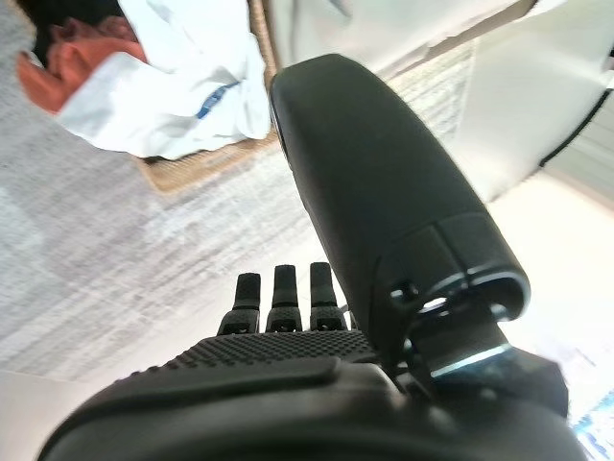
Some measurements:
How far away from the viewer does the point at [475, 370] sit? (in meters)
0.050 meters
